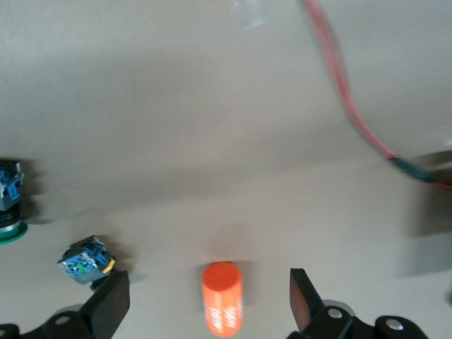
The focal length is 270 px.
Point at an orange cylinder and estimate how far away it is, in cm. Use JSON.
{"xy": [222, 278], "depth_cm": 31.6}
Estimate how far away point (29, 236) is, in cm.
30.4
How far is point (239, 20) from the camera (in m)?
0.218
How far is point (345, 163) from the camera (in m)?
0.284
